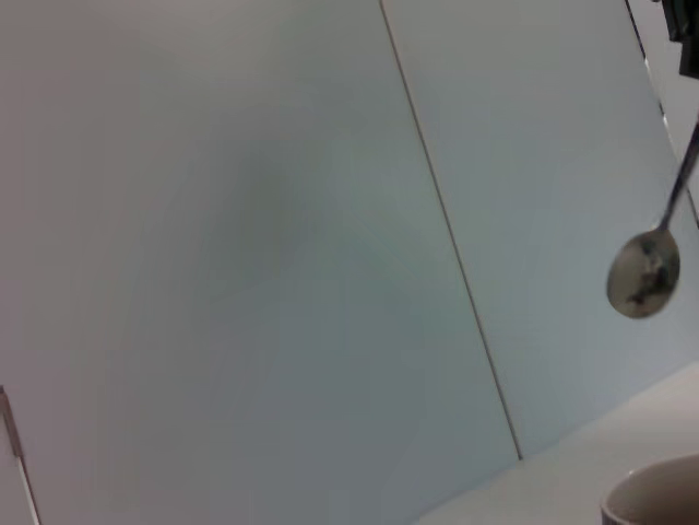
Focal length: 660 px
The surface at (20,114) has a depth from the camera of 45.9 centimetres.
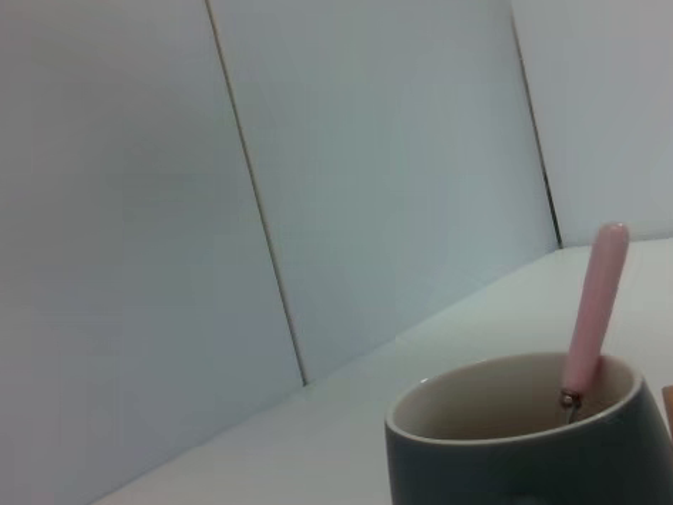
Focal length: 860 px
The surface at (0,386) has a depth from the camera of 49.0 centimetres.
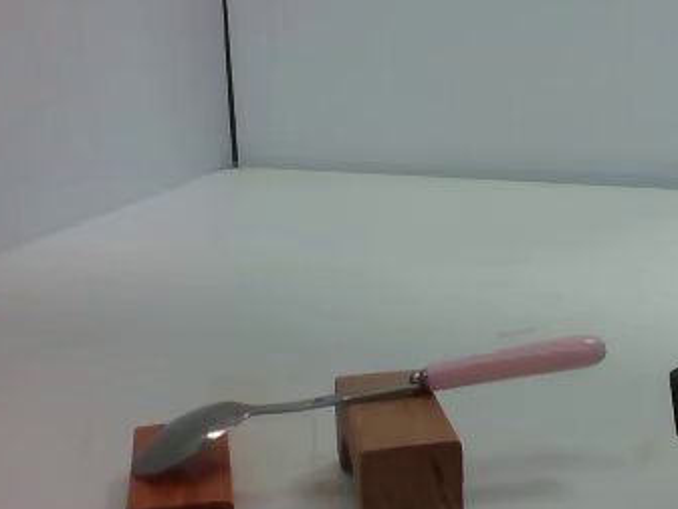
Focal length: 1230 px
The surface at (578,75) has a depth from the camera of 83.3 centimetres.
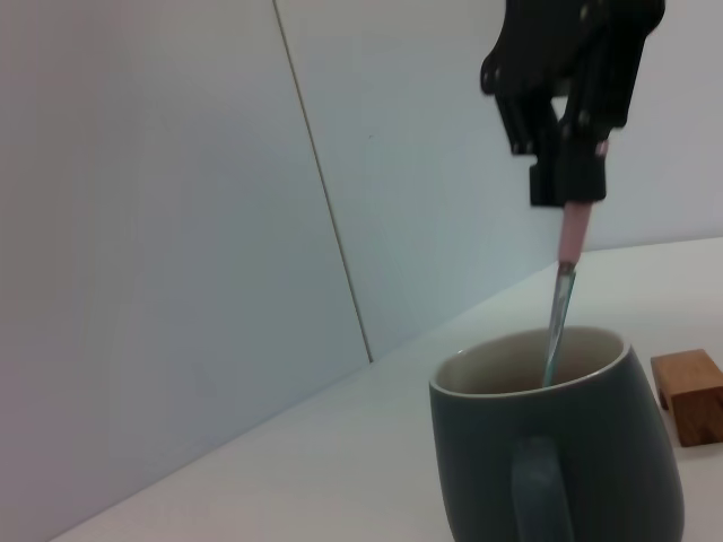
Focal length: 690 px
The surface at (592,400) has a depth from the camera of 23.8 centimetres.
